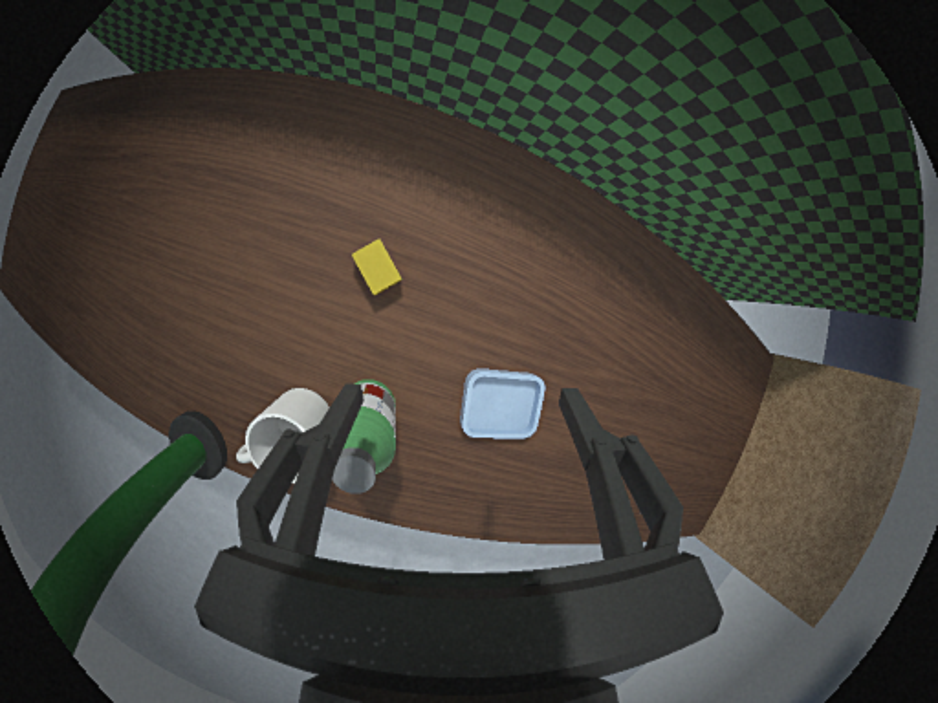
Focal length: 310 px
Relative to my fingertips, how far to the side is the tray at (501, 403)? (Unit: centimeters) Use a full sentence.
The lateral move that lines the hand up with the tray at (501, 403) is 4.3 cm to the right.

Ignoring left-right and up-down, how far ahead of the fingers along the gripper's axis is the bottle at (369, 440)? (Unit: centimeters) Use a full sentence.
The approach-axis offset between the TCP and the bottle at (369, 440) is 3.0 cm.

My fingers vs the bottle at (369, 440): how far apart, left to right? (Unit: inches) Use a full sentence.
Laterally, the bottle at (369, 440) lies away from the gripper tips by 2.6 in to the left.

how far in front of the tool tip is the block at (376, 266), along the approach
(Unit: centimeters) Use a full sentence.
Ignoring sideways offset, the block at (376, 266) is ahead of the fingertips along the gripper's pointing direction by 16.5 cm.

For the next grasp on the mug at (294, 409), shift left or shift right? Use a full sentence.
Measured against the claw, the mug at (294, 409) lies left.

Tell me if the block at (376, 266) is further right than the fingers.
Nope

